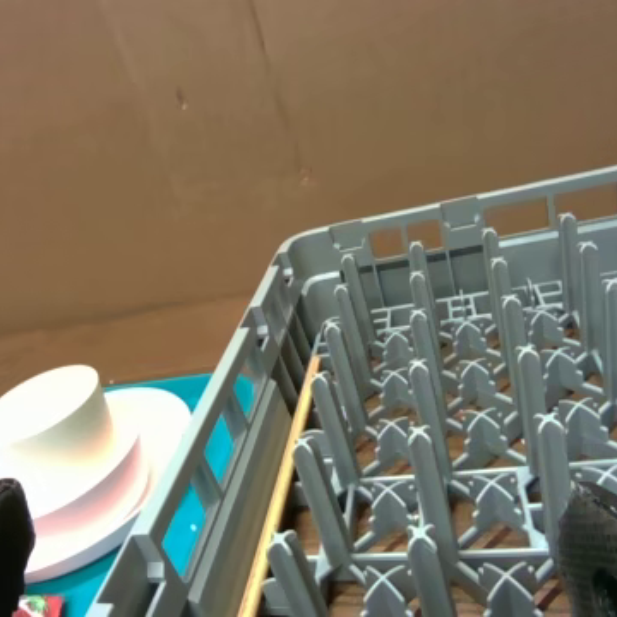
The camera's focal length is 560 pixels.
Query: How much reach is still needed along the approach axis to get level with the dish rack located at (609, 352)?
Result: about 21.1 centimeters
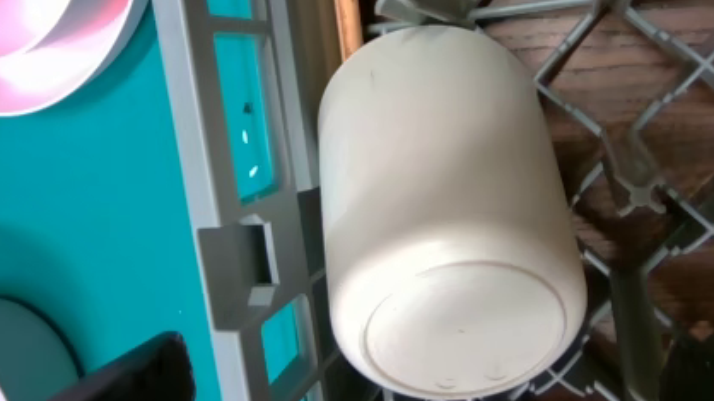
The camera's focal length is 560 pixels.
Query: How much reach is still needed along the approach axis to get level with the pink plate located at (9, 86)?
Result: about 18.1 centimeters
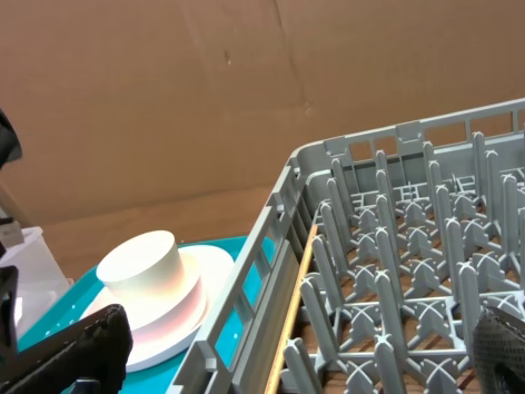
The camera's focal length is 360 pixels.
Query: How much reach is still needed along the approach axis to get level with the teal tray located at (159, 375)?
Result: about 15.5 centimeters
